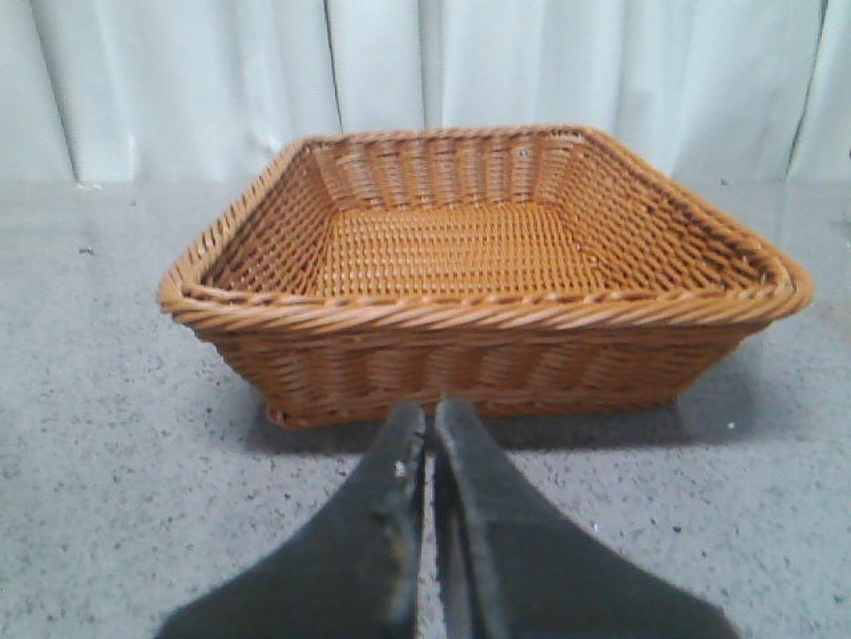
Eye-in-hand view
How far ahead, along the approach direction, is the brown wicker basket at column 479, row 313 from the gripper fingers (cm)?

10.6 cm along the approach axis.

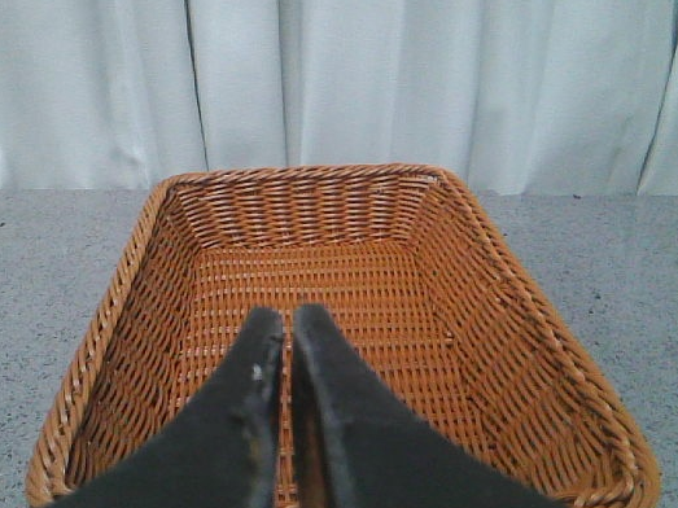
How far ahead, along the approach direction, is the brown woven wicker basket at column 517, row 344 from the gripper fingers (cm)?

19.2 cm along the approach axis.

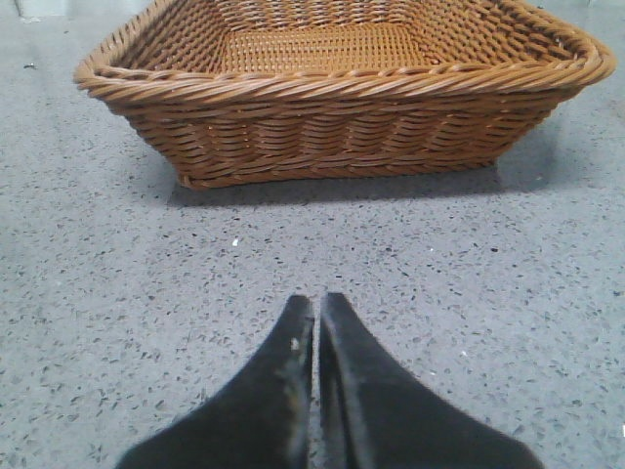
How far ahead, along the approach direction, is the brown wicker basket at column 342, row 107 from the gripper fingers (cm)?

11.3 cm along the approach axis.

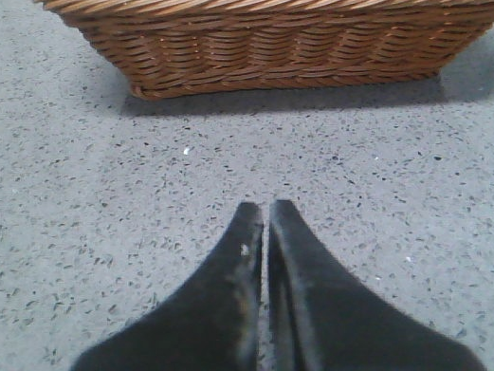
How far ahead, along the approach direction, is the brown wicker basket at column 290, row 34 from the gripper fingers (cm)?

12.2 cm along the approach axis.

